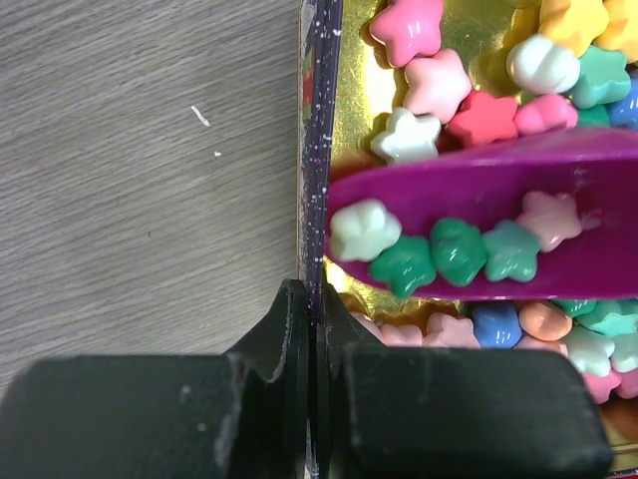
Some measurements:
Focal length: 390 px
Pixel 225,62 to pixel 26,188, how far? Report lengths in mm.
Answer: 108 mm.
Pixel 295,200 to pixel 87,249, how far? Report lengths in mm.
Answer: 102 mm.
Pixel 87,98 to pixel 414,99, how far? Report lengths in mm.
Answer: 140 mm.
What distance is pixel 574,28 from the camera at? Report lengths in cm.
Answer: 13.1 cm.
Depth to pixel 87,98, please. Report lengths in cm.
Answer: 17.0 cm.
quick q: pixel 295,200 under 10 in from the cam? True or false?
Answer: True.
